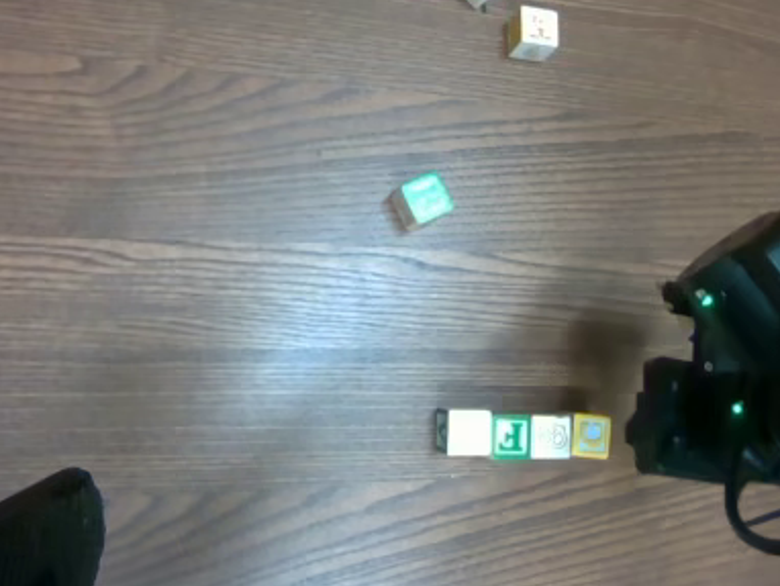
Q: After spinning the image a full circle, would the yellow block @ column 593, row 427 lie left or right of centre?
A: right
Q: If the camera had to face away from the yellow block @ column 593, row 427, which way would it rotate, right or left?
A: left
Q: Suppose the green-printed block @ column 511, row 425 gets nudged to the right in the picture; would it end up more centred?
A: no
